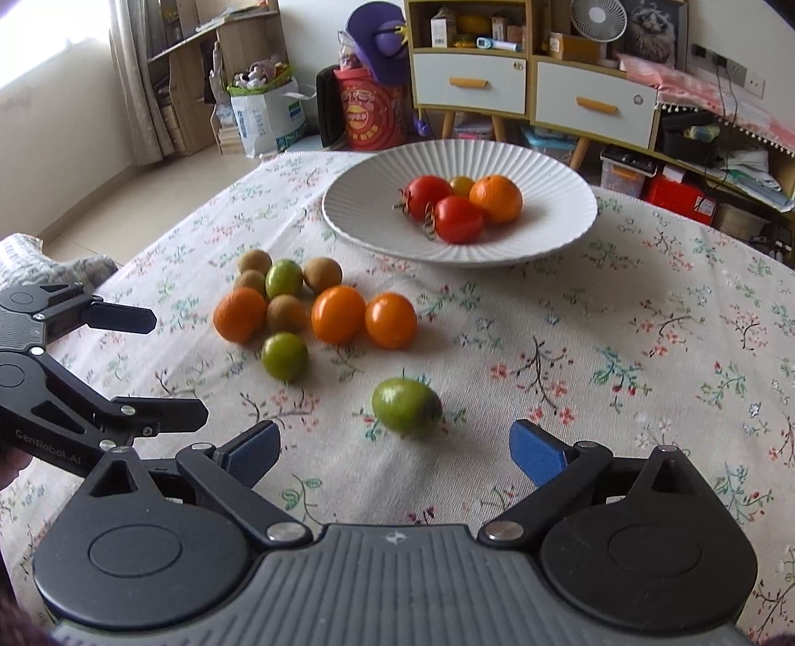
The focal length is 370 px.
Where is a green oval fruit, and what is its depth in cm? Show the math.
Location: (407, 407)
Edge pixels: (376, 388), (436, 424)
Size in pixels = √((436 - 376)² + (424 - 388)²) = 70 px
Physical size ≈ 3.2 cm
Depth = focal length · physical size / size in pixels = 370 · 3.2 / 70 = 16.9 cm
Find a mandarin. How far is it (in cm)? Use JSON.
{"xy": [241, 312], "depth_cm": 21.2}
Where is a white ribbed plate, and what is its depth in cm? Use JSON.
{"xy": [559, 211], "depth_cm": 24.5}
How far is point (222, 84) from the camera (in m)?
1.220
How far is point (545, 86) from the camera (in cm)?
80.3
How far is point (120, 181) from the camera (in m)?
1.629
